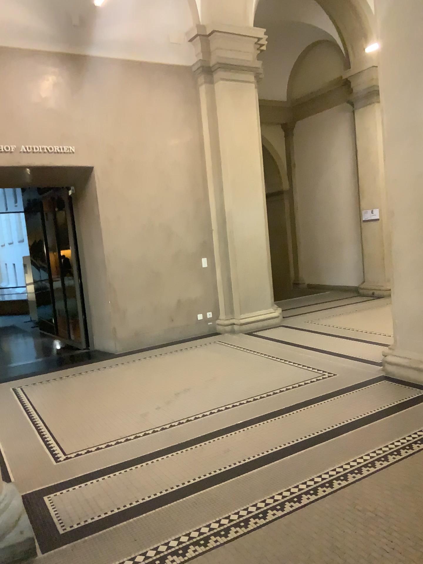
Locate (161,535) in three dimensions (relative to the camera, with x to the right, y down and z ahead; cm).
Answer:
(-26, 137, 248)

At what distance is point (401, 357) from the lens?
4582mm

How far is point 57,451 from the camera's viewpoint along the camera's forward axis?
3598 mm

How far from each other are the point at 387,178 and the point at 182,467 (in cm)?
331

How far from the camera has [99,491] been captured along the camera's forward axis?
298 cm

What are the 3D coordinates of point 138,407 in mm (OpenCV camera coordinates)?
(-678, 1245, 4441)

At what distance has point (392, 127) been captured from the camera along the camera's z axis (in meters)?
4.48

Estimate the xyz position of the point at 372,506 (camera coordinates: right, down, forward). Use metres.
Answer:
(0.88, 1.26, 2.57)

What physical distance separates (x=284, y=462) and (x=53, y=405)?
2.56 m

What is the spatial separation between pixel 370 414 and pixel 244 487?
4.55 ft

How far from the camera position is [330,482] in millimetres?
2828

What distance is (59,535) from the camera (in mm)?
2529

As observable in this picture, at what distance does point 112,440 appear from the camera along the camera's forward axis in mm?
3748

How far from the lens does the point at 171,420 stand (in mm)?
4055

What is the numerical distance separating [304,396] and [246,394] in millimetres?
563

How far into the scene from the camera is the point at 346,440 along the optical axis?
3.35 metres
